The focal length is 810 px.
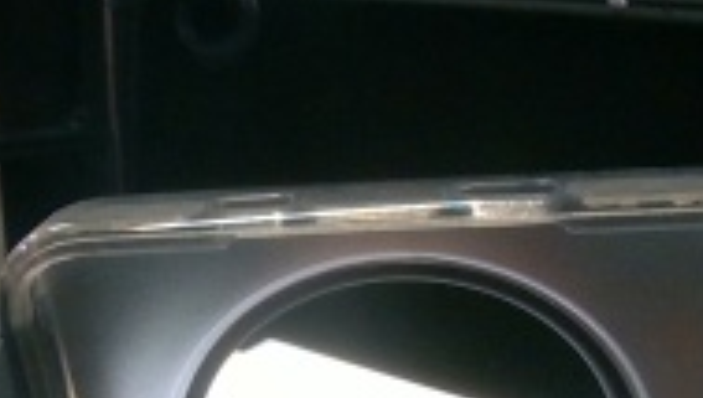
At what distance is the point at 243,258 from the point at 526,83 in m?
1.279

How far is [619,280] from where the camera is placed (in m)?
0.077

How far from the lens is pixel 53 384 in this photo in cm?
7.7

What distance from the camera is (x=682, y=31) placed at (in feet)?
3.850

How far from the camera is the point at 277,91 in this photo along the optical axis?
156.4cm

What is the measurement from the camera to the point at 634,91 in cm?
122.5

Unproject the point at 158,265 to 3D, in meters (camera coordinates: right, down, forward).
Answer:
(-0.019, 0.006, 0.076)

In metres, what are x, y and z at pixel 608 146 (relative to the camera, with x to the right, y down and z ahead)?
(0.388, -0.076, 1.260)

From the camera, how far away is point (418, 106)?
141.7cm

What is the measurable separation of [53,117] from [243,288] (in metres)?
1.528

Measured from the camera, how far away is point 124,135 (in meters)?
1.571

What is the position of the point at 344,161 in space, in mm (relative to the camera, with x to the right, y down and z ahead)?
(-16, -66, 1512)

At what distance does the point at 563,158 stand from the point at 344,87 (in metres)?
0.420

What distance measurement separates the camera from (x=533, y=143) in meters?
1.319

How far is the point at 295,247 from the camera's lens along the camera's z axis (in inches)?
3.01

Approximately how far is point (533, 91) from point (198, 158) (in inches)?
27.80

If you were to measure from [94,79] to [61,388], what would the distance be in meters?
1.543

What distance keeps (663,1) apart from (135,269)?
118.5 cm
